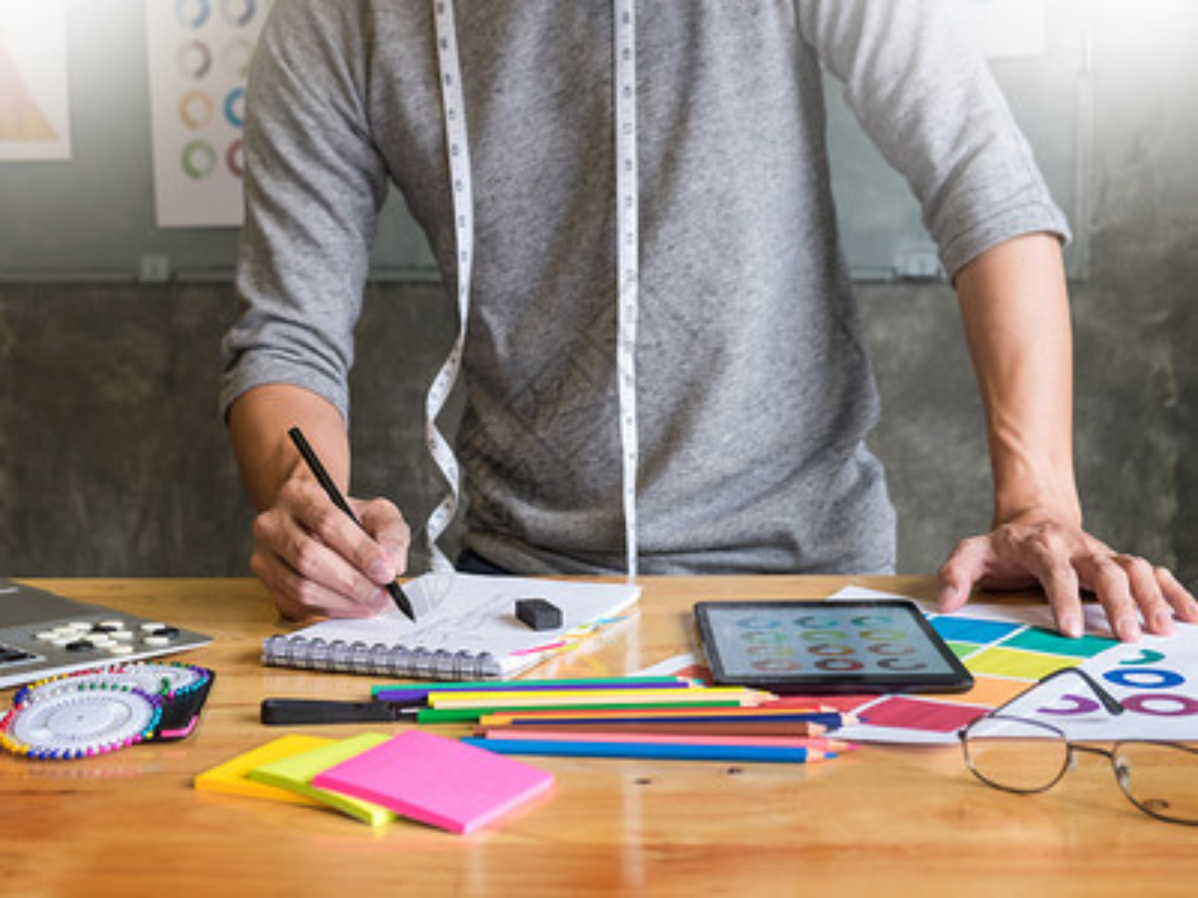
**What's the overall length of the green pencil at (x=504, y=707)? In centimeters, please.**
about 15.3 cm

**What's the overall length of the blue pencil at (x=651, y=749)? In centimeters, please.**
about 16.9 cm

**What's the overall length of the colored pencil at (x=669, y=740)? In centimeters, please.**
about 17.1 cm

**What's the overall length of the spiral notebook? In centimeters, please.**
about 20.6 cm

